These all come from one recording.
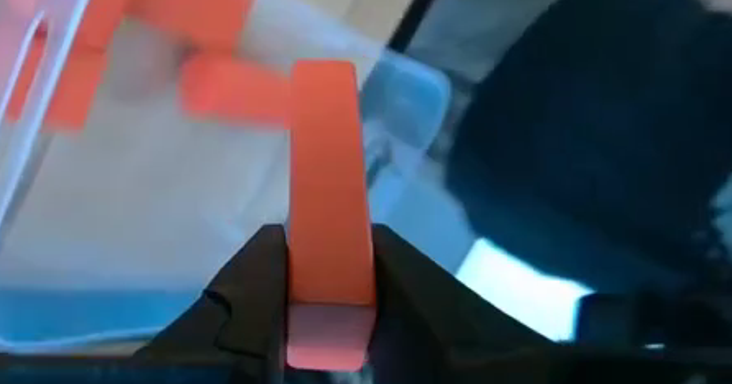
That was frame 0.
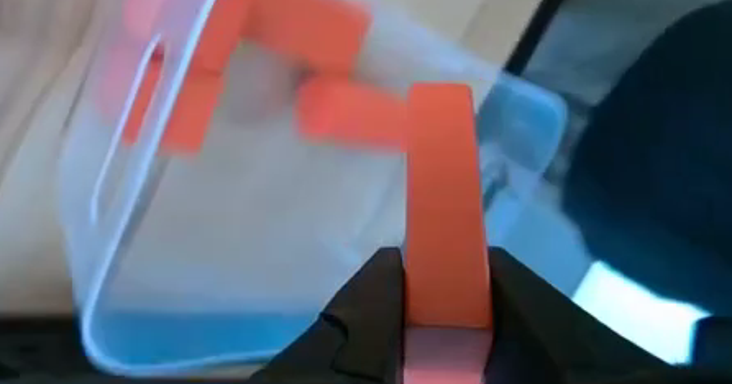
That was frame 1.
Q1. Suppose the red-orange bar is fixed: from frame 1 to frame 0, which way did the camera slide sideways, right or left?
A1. right

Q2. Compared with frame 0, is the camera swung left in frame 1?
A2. yes

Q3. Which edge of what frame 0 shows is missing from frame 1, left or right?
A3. right

